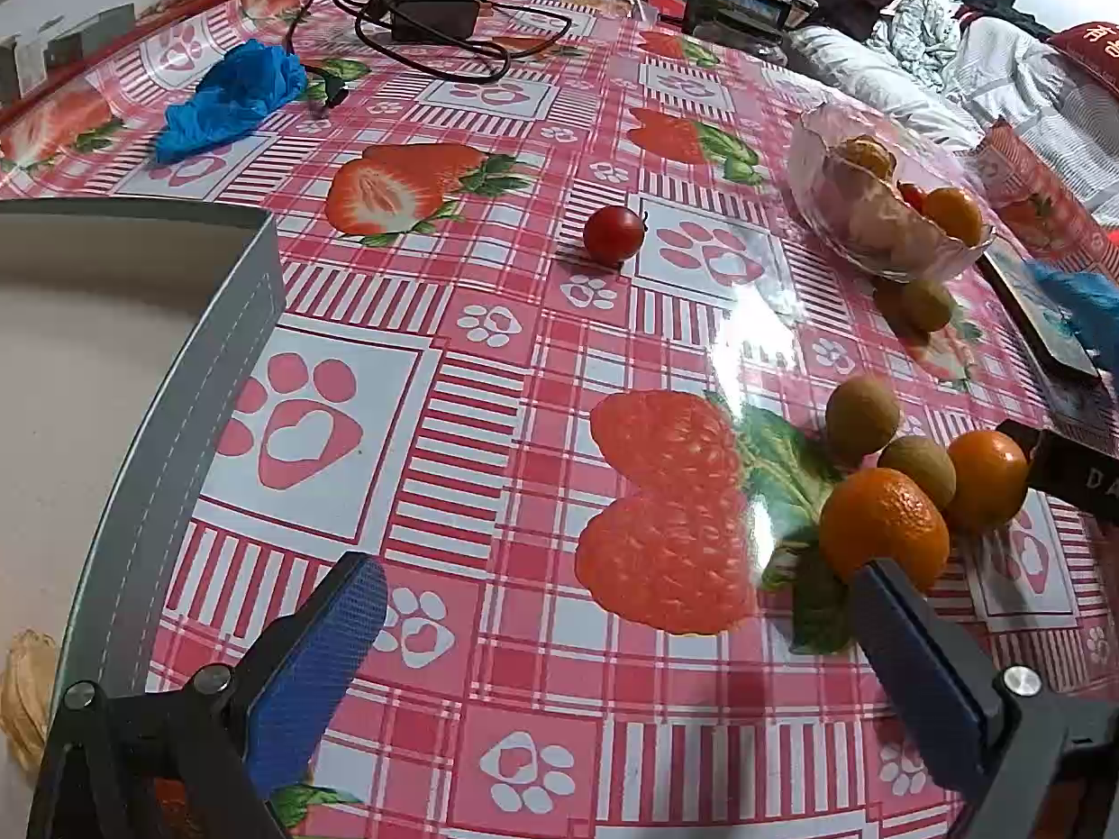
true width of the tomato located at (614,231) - 0.023m.
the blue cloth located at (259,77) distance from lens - 0.206m.
